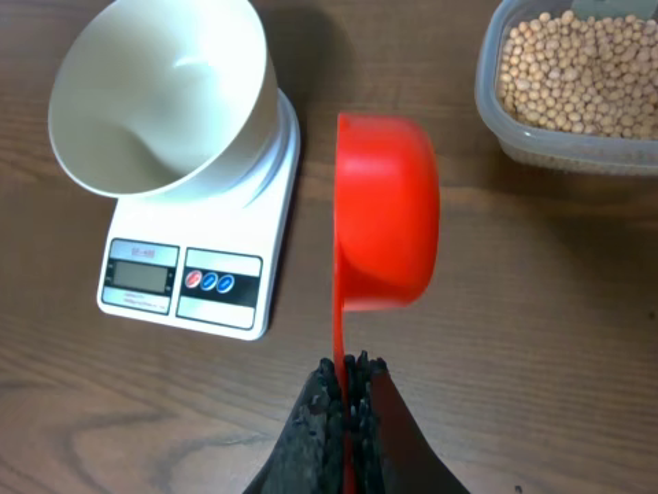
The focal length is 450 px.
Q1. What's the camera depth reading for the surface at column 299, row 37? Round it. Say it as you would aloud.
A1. forty centimetres

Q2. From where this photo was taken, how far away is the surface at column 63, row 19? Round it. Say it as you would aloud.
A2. forty-nine centimetres

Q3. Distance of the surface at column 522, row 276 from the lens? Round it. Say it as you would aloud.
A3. thirty centimetres

